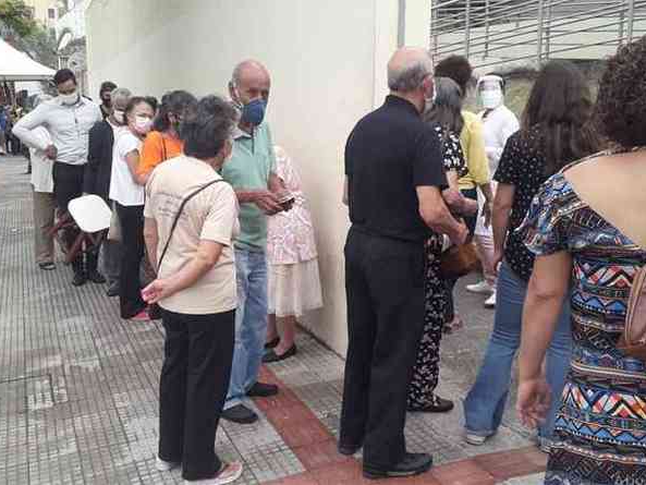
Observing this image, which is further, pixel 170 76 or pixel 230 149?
pixel 170 76

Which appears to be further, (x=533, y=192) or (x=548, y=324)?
(x=533, y=192)

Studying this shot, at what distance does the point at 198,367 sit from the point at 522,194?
1.63 meters

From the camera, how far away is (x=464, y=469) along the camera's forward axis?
3428 mm

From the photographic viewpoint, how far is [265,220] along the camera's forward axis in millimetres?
4041

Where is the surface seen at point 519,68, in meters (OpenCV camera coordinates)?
(2.78, -2.47, 10.35)

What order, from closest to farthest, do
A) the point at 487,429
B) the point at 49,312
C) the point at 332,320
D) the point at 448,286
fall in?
the point at 487,429 < the point at 448,286 < the point at 332,320 < the point at 49,312

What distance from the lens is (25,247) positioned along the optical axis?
9.45m

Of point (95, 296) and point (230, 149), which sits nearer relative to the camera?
point (230, 149)

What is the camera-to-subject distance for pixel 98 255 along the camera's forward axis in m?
7.99

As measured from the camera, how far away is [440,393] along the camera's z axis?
433cm

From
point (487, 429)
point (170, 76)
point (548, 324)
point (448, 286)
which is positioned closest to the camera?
point (548, 324)

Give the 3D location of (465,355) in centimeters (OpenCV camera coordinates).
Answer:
(97, 77, 497)

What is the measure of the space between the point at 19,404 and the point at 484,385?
2723 millimetres

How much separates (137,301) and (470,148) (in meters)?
3.14

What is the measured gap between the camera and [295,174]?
15.8 ft

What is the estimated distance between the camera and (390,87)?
3148 millimetres

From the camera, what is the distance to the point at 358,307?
3303mm

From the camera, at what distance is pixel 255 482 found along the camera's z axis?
339 centimetres

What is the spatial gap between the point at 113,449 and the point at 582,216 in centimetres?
284

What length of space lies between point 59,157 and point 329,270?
369cm

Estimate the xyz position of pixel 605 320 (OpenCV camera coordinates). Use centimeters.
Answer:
(70, 19, 180)

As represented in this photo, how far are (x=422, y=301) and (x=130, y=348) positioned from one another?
2.91m
